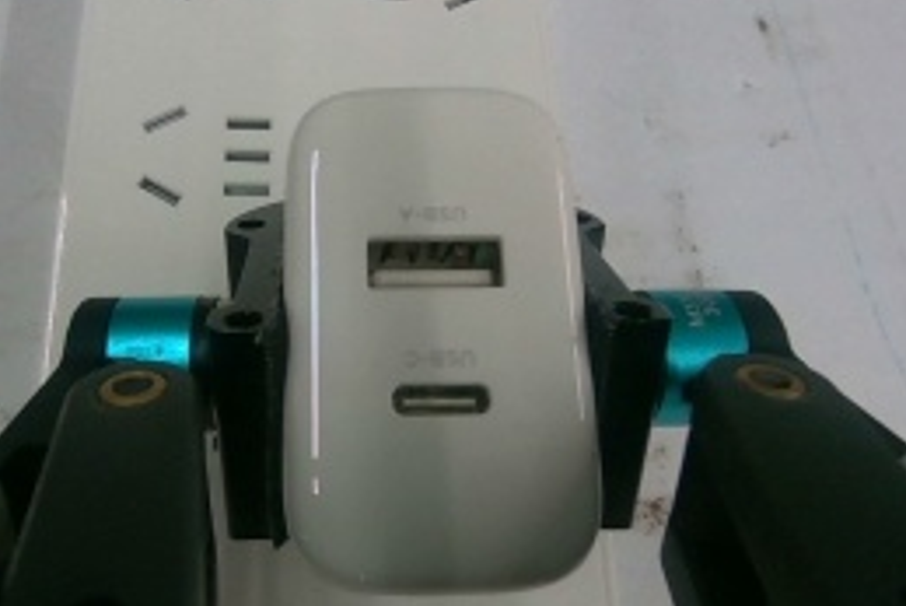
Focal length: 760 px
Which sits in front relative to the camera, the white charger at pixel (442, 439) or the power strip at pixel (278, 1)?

the white charger

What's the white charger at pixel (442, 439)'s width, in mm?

approximately 32 mm

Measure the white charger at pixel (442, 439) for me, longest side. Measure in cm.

approximately 5.8 cm

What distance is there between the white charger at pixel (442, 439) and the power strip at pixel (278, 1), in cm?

approximately 9.4 cm

